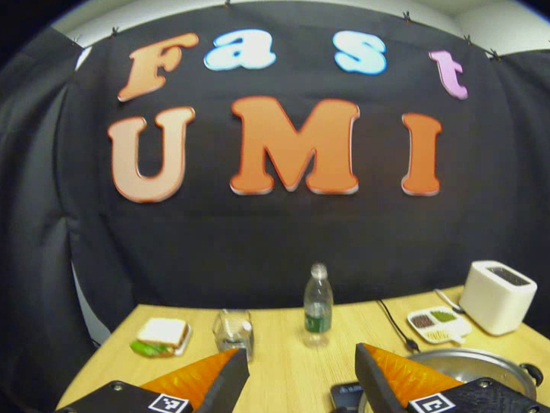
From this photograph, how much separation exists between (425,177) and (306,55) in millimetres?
556

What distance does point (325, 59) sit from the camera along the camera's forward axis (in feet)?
1.936

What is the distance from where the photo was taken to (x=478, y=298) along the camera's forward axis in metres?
0.407

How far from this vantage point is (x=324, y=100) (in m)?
0.620

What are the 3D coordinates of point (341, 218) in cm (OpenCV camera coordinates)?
(19.1, 3.7, 68.4)

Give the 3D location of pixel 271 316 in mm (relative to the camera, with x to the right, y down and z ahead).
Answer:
(-16, 345, 608)

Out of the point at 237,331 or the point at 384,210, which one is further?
the point at 384,210

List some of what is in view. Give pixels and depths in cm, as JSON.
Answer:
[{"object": "table", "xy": [284, 403], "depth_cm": 29.3}]

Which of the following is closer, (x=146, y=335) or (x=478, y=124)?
(x=146, y=335)

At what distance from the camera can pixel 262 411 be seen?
0.901 ft

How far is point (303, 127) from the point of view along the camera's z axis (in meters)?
0.640

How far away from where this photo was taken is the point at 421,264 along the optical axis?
27.28 inches

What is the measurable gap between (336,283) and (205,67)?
2.895 ft

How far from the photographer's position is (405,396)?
5.4 cm

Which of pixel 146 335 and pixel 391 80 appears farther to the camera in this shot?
pixel 391 80

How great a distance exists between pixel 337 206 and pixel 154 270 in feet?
2.135

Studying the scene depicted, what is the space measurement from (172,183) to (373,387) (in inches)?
28.74

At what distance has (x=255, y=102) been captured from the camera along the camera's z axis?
0.625 metres
